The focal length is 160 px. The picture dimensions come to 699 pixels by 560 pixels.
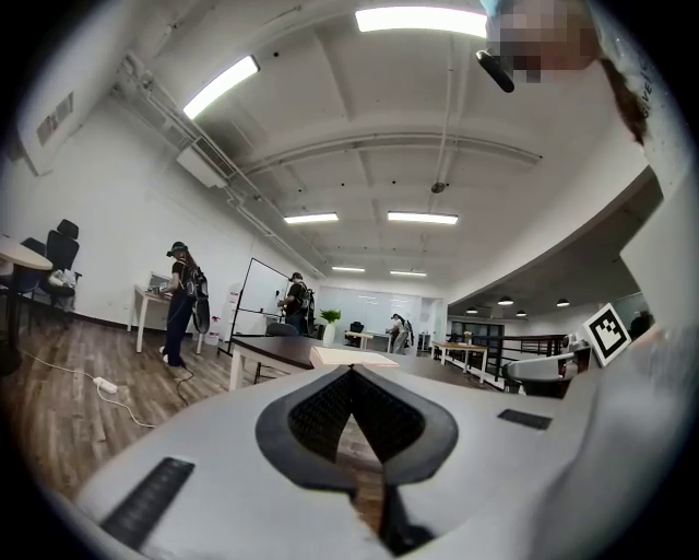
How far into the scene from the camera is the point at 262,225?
3.558m

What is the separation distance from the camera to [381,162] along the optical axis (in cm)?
256.9

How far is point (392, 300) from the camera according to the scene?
19.890 feet

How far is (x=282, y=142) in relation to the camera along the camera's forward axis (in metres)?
2.166

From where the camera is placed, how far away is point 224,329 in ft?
10.386

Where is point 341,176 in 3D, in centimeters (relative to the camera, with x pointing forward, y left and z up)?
(304.9, 16.1, 214.6)

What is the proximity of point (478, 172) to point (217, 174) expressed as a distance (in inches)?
183.16

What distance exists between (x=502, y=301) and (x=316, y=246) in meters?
7.224

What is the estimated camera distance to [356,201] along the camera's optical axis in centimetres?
374.5

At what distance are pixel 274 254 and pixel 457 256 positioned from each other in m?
6.226

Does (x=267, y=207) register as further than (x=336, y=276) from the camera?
No

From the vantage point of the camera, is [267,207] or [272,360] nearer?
[272,360]

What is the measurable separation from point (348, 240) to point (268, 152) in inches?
149.84

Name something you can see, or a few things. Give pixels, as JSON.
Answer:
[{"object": "person", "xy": [180, 294]}]

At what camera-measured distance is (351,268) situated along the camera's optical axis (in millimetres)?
6180

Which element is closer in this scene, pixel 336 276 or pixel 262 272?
pixel 262 272

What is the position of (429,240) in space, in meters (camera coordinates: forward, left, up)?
(4.711, -2.478, 1.272)

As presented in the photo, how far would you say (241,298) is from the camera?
2.505m
